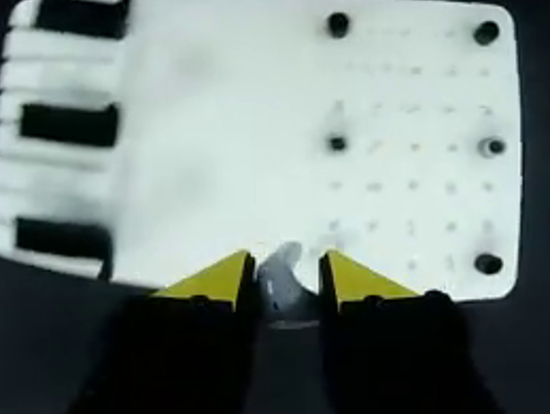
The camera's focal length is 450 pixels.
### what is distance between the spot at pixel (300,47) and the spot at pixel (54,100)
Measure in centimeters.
~14.1 cm

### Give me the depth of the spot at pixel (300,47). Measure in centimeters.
I'd say 21.6 cm.

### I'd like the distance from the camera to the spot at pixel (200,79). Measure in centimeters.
It's roughly 22.1 cm from the lens.

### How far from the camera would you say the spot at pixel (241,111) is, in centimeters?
22.0 cm from the camera.

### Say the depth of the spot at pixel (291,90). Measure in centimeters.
Roughly 21.7 cm from the viewpoint.

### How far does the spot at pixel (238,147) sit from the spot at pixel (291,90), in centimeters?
That's roughly 3.9 cm.

